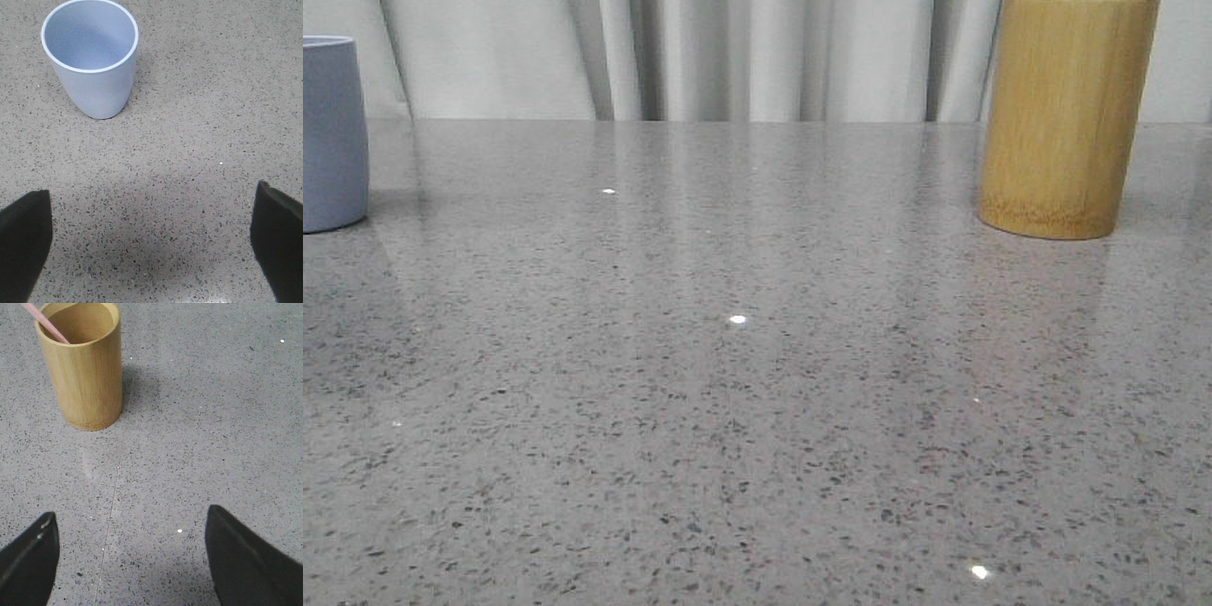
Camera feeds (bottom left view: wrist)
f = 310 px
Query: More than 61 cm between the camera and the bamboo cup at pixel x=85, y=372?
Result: nope
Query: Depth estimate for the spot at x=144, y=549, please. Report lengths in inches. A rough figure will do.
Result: Somewhere near 12 in.
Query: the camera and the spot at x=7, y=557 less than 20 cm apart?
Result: yep
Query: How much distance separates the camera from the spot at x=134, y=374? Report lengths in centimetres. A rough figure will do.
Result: Roughly 43 cm from the viewpoint.
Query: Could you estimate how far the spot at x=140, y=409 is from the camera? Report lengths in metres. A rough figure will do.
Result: Its depth is about 0.40 m.
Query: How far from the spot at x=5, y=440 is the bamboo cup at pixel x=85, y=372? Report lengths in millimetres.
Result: Roughly 142 mm in a straight line.
